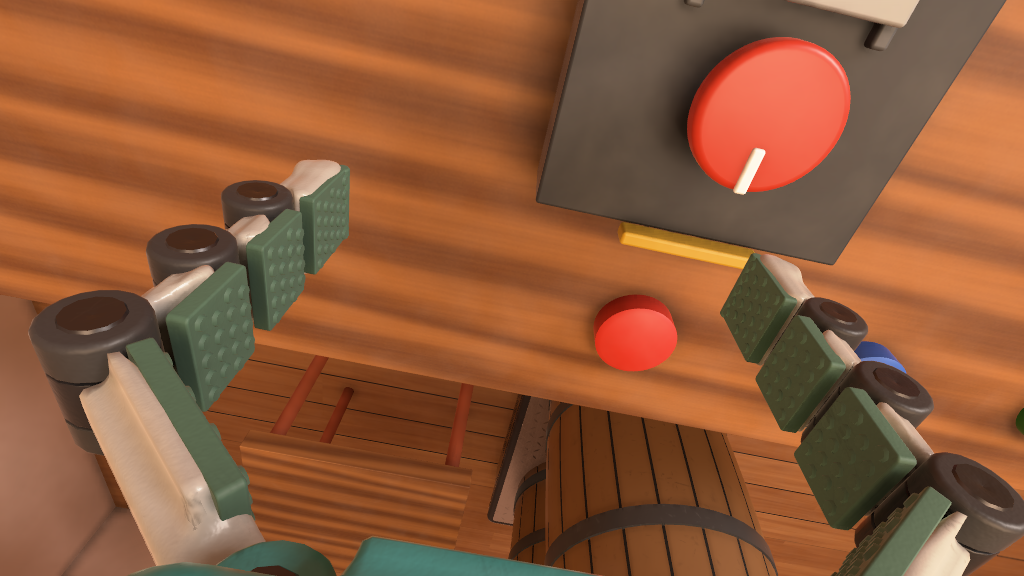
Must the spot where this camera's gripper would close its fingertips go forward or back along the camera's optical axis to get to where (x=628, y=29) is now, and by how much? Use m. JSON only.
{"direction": "forward", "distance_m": 0.087}

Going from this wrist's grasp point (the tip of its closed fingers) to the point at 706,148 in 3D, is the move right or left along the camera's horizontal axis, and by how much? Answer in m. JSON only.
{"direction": "right", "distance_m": 0.078}

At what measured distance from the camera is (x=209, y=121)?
32.3 cm

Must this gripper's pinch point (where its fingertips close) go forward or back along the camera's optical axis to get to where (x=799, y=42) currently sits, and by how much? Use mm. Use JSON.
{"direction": "forward", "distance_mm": 56}

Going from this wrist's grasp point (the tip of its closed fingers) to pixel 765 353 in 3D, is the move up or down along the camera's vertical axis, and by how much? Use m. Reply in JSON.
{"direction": "down", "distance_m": 0.031}

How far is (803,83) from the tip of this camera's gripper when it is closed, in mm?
147

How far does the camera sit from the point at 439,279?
37.9 cm

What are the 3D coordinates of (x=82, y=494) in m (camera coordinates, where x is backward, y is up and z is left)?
(-1.742, -0.712, 1.481)

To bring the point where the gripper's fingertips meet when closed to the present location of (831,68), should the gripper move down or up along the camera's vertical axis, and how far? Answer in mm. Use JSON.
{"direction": "up", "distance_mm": 77}

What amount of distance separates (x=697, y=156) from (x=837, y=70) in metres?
0.062

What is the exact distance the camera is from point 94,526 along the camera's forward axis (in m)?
1.836

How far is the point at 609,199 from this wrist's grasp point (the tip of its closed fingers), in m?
0.145

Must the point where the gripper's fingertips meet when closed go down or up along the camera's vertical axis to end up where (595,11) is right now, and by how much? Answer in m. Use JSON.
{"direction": "up", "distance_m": 0.114}

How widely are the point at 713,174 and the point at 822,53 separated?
0.061 meters

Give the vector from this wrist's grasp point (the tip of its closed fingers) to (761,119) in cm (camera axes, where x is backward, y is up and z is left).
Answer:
(-7.1, 6.0, -9.9)

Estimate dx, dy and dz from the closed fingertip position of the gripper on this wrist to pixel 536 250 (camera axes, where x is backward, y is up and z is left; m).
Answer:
(-0.211, 0.014, -0.007)

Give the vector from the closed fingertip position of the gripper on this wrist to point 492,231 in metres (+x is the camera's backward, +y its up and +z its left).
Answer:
(-0.205, 0.026, 0.024)

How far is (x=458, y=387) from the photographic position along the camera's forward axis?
146.9 centimetres

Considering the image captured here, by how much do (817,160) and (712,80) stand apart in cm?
6.2

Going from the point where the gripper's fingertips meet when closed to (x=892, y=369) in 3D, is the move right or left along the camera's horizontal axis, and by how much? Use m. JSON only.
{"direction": "right", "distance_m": 0.071}
